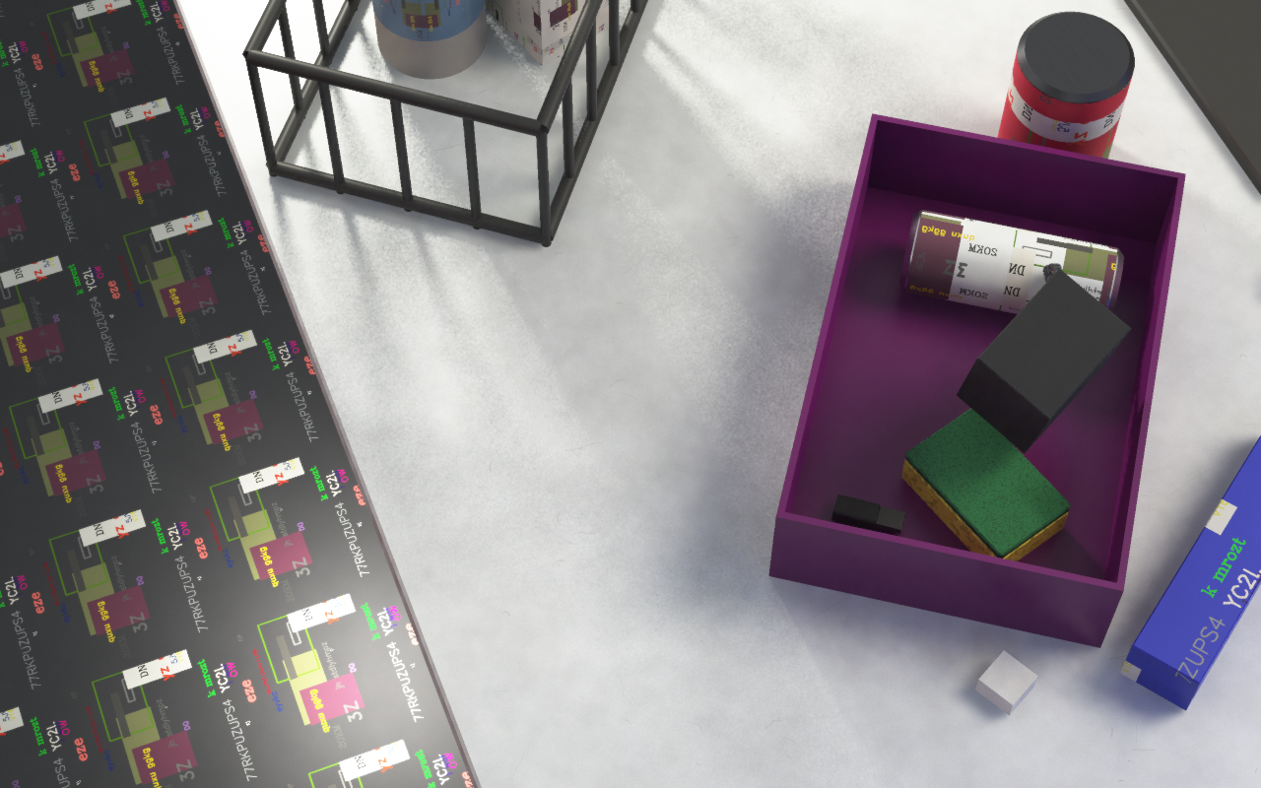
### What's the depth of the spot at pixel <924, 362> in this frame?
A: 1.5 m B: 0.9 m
A

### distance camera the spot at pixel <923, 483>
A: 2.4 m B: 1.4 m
B

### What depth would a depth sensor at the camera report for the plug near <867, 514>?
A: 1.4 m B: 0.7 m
A

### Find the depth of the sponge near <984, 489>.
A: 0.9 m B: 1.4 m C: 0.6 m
B

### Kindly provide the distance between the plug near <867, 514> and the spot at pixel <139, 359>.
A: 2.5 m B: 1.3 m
B

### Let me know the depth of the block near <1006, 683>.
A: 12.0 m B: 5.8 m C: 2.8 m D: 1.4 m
D

